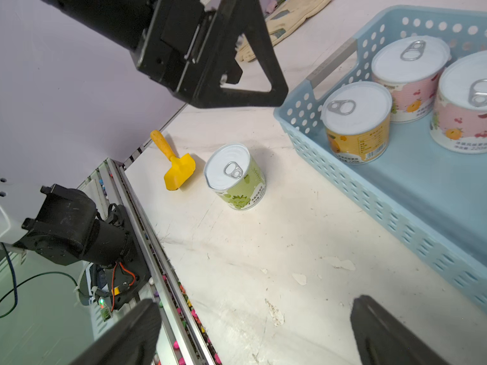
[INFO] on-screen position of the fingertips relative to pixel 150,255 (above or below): below
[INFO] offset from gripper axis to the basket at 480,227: right by 215 millimeters, then down by 36 millimeters
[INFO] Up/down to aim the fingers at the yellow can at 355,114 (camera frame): up
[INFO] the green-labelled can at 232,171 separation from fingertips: 211 millimeters
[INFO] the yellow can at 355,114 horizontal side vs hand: right
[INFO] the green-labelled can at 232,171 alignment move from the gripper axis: left by 30 millimeters, then down by 26 millimeters
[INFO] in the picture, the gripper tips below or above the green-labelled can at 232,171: below
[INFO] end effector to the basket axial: 105 millimeters
